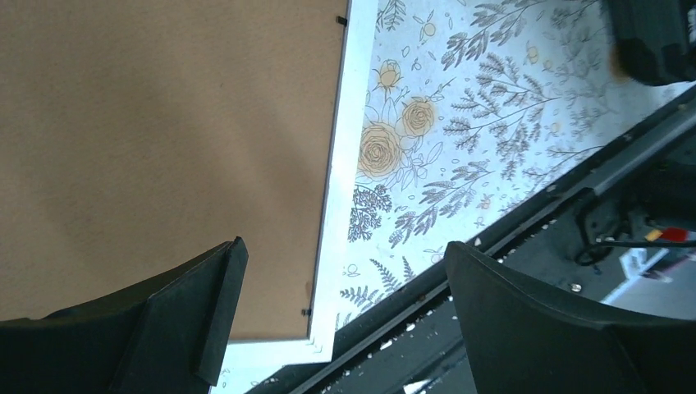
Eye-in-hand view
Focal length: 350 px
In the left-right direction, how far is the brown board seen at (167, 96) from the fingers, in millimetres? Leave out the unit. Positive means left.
99
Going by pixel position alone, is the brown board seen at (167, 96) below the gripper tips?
no
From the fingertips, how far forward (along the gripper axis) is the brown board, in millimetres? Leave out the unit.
88
